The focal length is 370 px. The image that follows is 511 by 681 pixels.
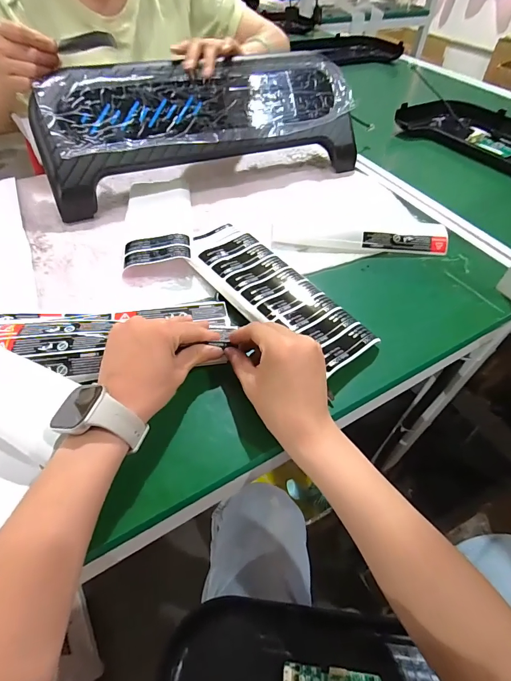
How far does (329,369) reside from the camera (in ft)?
1.17

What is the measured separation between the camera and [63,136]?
47.7 cm

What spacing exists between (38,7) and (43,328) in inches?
25.68

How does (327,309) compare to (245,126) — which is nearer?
(327,309)

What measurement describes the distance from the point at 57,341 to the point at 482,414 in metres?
1.15

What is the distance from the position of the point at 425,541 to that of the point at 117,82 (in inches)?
24.31

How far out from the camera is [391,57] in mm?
1140

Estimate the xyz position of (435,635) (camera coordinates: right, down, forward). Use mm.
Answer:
(123, 202, 253)

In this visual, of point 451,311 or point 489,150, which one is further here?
point 489,150

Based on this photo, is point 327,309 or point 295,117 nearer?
point 327,309

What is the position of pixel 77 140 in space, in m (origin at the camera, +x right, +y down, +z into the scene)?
(-0.233, -0.262, 0.482)

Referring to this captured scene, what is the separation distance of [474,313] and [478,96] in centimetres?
78.8

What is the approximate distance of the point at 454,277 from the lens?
1.586ft

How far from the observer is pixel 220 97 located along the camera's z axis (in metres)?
0.53

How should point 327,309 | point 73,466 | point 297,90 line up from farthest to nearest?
1. point 297,90
2. point 327,309
3. point 73,466

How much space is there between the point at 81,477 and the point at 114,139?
443 mm

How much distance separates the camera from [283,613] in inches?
15.29

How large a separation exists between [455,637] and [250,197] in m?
0.55

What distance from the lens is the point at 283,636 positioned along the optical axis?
0.38 meters

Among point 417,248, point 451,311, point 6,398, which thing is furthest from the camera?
point 417,248

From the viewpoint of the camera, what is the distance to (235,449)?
1.067 feet

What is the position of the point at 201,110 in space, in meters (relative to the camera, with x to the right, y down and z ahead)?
(-0.077, -0.329, 0.529)

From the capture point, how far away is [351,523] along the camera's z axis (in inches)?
11.47
